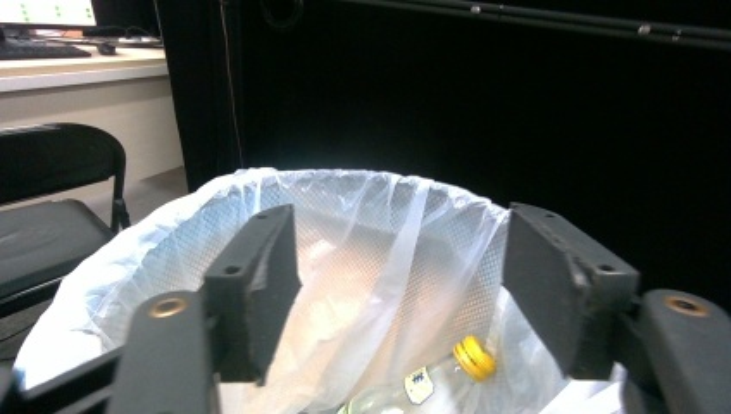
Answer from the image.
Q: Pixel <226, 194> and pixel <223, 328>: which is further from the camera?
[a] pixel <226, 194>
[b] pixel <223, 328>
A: [a] pixel <226, 194>
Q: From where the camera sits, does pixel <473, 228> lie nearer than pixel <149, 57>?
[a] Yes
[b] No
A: [a] Yes
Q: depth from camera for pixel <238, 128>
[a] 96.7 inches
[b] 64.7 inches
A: [b] 64.7 inches
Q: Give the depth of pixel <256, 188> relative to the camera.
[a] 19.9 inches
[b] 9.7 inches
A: [b] 9.7 inches
